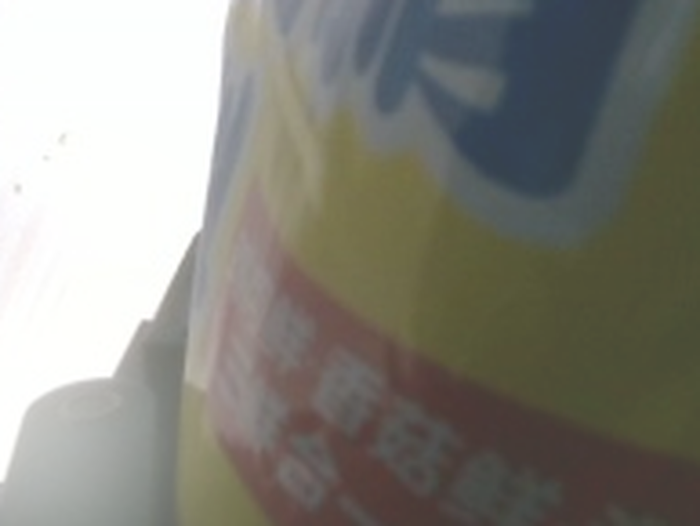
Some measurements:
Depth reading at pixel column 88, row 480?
Around 7.0 cm.

